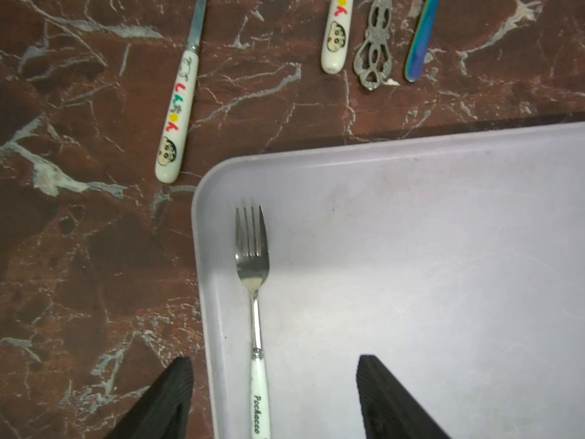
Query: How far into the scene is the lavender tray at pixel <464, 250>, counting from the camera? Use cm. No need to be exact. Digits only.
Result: 19
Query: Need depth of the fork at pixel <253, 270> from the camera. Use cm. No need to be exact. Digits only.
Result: 18
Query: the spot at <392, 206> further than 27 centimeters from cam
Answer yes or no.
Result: no
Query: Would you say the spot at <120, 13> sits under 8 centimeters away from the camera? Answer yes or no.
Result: no
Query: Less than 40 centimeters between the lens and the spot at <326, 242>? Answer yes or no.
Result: yes
